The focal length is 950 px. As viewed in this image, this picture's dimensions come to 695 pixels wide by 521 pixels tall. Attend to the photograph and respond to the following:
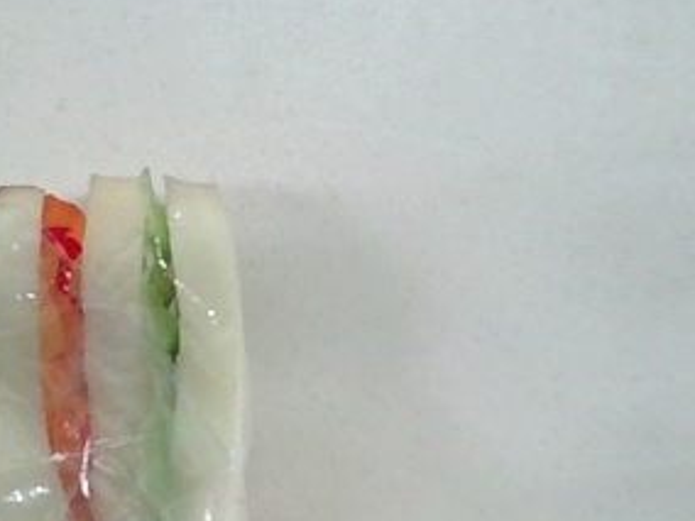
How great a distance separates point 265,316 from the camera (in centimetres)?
23.7

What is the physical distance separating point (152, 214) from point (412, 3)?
10.5 centimetres

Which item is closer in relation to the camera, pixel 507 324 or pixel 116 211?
pixel 116 211

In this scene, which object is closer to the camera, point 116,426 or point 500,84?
point 116,426

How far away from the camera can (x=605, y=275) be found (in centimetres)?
25.2

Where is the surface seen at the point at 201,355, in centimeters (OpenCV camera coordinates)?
(-2.4, 1.6, 15.5)

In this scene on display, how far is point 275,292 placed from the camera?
0.237 meters

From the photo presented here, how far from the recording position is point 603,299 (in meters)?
0.253

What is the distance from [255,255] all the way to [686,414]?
0.402 feet

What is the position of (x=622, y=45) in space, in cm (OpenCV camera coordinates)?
(6.7, -5.3, 24.9)

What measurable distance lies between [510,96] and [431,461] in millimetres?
94

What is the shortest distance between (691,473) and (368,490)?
0.289 ft

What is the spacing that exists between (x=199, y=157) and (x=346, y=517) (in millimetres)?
100

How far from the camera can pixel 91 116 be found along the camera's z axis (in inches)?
8.93

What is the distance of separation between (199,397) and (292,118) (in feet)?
0.329

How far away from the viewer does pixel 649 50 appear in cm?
25.0

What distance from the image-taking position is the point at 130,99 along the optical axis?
228mm

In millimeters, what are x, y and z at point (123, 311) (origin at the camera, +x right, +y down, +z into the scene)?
(-37, 8, 152)

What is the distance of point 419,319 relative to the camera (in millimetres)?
244

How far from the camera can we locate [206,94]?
0.231 m

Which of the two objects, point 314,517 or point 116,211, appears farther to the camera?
point 314,517
